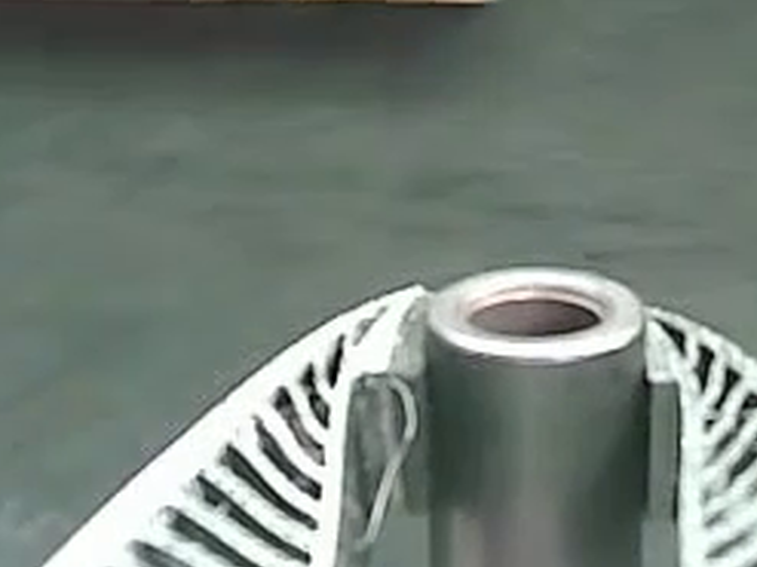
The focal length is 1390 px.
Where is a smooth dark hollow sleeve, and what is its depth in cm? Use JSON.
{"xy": [528, 540], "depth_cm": 12.1}
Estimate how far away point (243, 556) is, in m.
0.096
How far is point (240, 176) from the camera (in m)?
0.304
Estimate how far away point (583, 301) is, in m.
0.130
